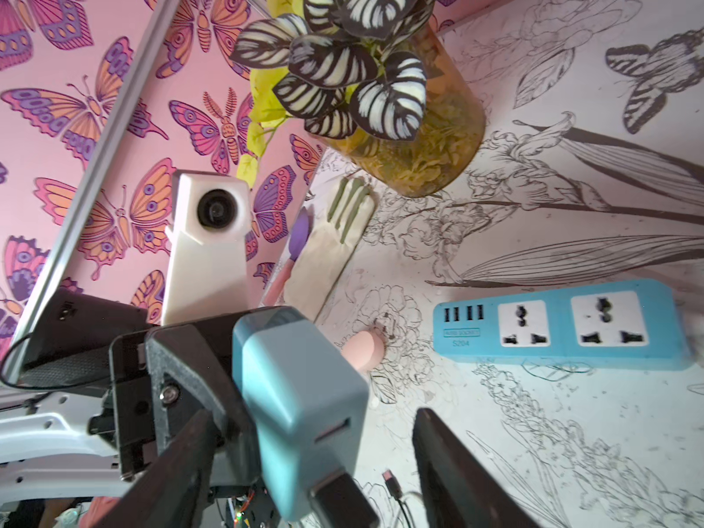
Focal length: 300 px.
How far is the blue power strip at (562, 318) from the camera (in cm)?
20.5
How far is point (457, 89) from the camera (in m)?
0.330
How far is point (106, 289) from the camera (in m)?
0.626
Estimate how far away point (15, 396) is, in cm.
24.4
